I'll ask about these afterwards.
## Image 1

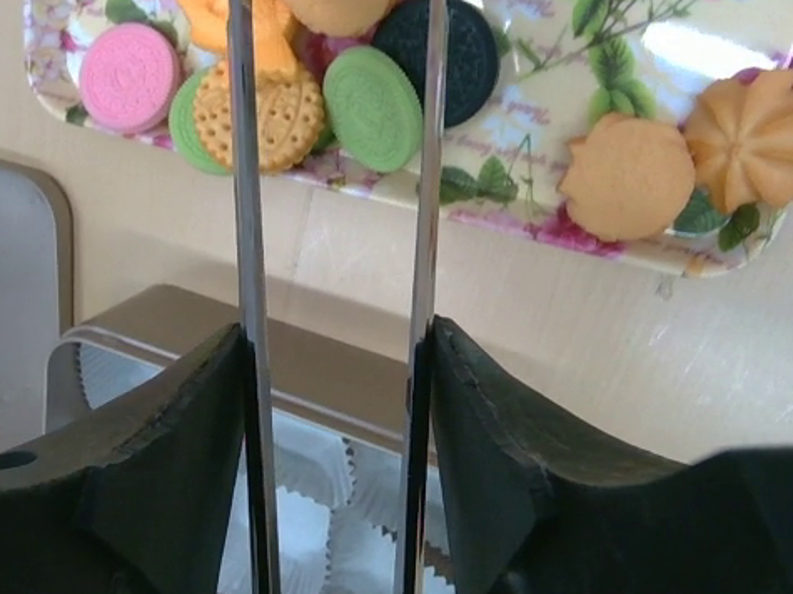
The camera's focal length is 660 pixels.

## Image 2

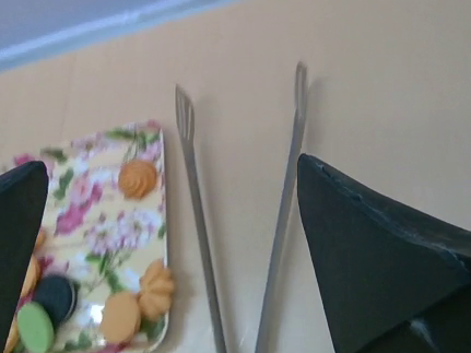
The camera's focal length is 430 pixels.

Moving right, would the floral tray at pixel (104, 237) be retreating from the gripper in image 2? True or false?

false

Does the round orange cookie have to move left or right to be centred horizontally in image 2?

right

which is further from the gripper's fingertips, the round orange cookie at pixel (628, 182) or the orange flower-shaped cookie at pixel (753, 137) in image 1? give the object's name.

orange flower-shaped cookie

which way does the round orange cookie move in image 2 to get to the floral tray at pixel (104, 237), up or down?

up

